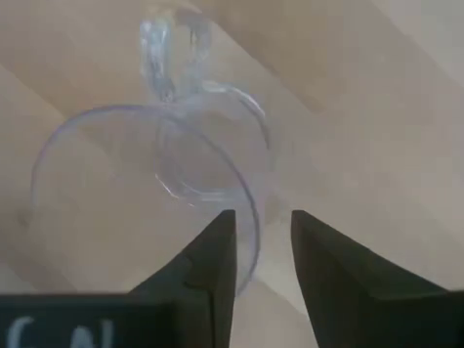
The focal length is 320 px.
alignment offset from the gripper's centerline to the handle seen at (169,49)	left 4 centimetres, up 6 centimetres
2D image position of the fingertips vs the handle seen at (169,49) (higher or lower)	lower
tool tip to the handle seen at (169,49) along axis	8 centimetres
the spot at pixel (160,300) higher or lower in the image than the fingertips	lower
